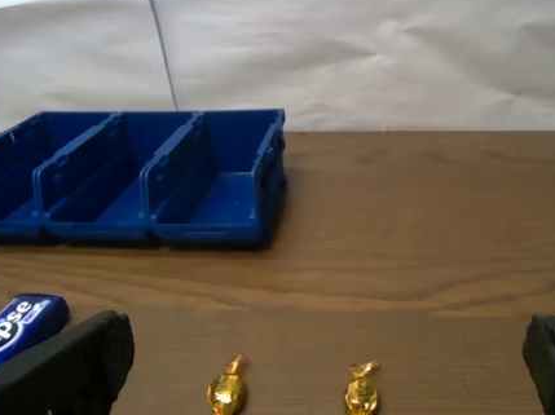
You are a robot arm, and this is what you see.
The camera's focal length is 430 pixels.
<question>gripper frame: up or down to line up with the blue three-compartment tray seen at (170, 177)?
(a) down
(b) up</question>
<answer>(a)</answer>
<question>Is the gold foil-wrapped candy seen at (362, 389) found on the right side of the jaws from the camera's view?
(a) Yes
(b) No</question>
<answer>(a)</answer>
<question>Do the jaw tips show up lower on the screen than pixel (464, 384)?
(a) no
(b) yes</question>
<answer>(a)</answer>
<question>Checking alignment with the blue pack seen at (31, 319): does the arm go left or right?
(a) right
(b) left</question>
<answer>(b)</answer>
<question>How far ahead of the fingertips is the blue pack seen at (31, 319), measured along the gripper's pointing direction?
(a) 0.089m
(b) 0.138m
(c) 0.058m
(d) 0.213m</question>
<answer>(b)</answer>
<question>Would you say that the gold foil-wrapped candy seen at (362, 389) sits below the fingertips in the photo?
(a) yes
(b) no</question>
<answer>(a)</answer>
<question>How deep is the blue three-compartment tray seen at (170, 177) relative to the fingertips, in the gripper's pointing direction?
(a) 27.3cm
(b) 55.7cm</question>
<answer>(a)</answer>
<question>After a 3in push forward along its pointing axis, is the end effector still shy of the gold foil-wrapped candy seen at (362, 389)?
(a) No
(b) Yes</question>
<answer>(b)</answer>
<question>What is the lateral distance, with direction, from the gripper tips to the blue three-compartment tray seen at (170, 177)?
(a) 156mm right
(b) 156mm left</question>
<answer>(b)</answer>
